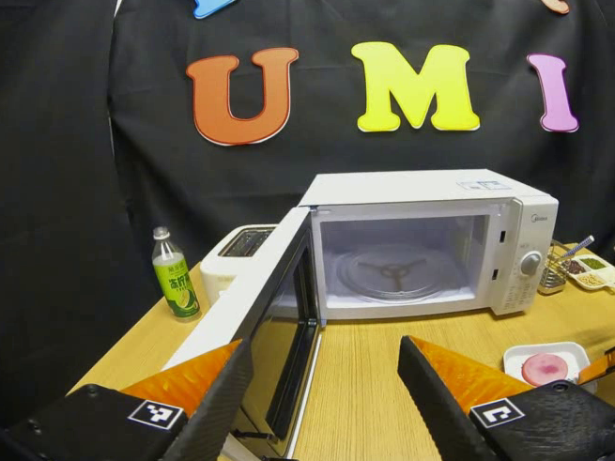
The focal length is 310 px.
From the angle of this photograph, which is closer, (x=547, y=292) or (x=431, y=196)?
(x=431, y=196)

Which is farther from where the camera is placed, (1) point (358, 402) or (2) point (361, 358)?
(2) point (361, 358)

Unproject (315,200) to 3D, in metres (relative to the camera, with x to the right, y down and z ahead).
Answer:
(0.012, -0.050, 0.439)

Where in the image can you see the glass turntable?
(396, 272)

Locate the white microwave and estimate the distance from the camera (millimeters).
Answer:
[429, 246], 611 millimeters

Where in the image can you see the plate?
[518,359]

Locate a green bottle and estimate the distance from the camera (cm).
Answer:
(174, 276), 50.1 cm

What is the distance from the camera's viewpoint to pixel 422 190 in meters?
0.455

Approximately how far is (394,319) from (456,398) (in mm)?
443

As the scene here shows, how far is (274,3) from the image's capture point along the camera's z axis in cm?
61.3

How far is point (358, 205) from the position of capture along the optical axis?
1.341 feet

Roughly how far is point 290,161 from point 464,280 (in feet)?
1.748

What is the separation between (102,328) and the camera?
688 mm

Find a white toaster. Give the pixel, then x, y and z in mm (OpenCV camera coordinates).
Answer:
(241,246), at (-115, 32, 514)

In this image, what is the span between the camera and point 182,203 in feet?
2.599

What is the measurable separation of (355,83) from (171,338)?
31.18 inches

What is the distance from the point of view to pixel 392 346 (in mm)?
429

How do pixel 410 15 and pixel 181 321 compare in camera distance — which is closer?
pixel 181 321

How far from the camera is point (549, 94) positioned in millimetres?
598

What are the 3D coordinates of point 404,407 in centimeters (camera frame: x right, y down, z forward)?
(11.6, 26.1, 30.7)

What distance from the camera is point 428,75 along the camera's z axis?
26.16 inches

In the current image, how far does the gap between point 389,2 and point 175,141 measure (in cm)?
76.1
